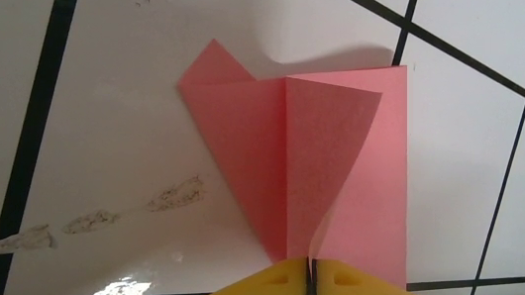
Tell me if the tool tip is pointed at the paper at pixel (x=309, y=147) with no more than 30 millimetres of miss. Answer yes or no.
Answer:
Yes.
Estimate how far from the lens the paper is. Report lengths in mm. Digits only.
Answer:
115
